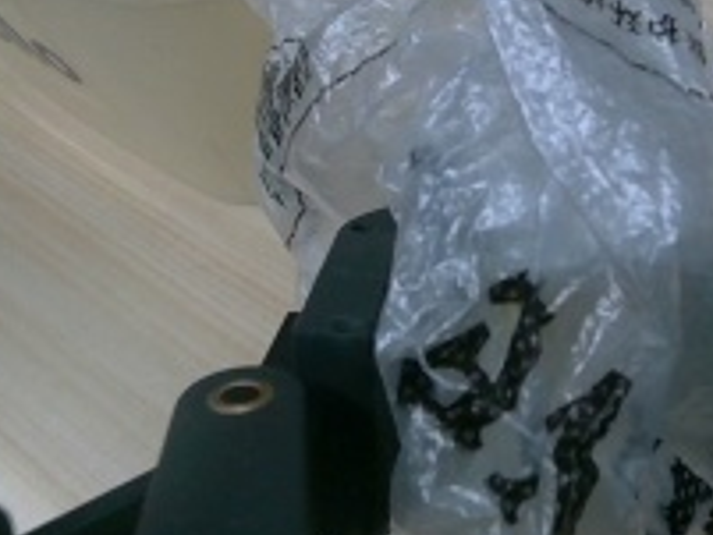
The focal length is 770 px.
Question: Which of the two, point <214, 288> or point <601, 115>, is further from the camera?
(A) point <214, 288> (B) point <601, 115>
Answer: (A)

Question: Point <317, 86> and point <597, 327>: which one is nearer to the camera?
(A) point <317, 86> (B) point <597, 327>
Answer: (B)

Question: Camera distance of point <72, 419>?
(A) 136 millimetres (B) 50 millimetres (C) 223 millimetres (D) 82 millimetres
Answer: (C)

